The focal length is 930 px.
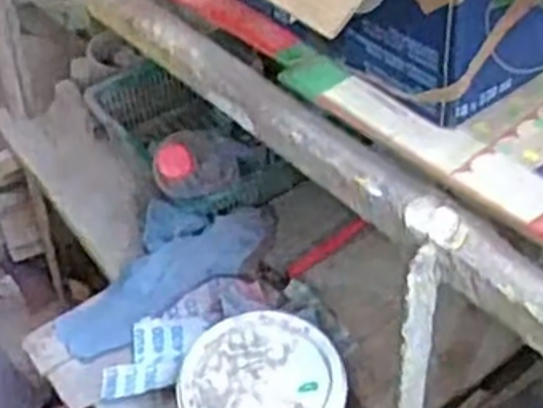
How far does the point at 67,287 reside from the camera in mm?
1342

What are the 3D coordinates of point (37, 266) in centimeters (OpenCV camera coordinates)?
(-32.8, 8.6, 135.0)

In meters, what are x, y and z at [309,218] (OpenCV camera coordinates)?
(0.042, 0.015, 1.022)

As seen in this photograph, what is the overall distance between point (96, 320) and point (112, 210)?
15.2 cm

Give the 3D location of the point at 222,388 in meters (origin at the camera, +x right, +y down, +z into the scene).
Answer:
(-0.037, 0.142, 0.746)

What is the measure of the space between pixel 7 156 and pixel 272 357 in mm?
526

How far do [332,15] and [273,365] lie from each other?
0.347 meters

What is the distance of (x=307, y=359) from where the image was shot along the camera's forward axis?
75.7 cm

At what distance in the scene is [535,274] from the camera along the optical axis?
56.2cm

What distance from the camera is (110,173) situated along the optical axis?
107.6 cm

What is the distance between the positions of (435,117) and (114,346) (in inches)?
17.15

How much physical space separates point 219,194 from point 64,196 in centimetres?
19.6

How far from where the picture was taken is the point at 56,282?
1.336m

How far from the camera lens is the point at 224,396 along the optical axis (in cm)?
74.0

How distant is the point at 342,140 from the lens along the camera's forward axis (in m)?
0.656

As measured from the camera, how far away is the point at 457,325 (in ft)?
2.931

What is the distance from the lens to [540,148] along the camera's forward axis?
606mm
